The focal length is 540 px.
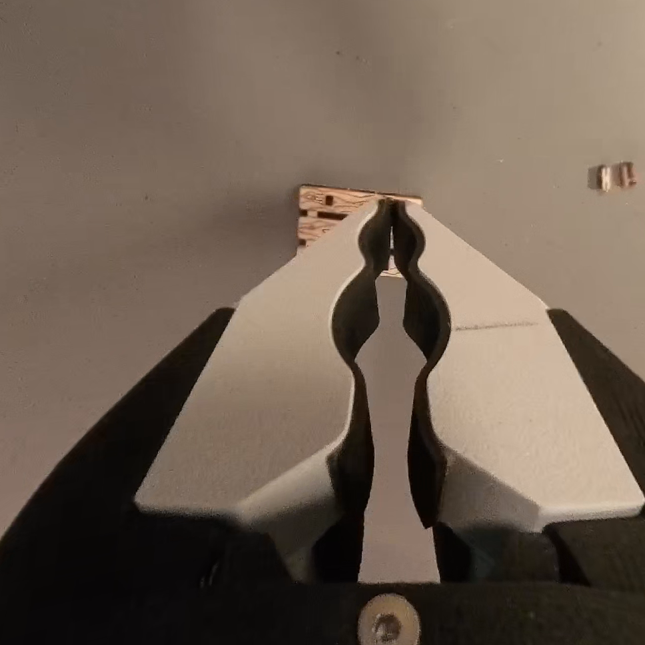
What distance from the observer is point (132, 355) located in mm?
191

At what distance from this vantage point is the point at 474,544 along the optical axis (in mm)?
77

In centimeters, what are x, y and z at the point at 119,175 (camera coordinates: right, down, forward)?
(-5.7, -4.4, 16.1)

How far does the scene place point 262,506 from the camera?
2.75 inches

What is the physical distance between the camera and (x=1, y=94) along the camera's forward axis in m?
0.154

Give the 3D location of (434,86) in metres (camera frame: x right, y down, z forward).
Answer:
(0.031, -0.064, 0.135)

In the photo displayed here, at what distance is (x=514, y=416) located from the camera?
0.075 m

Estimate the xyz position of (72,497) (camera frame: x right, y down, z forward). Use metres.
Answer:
(-0.029, 0.021, 0.074)

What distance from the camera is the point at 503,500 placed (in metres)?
0.067

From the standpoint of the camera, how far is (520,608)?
5.3cm

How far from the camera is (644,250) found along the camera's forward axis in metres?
0.148

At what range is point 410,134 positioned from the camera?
142 millimetres
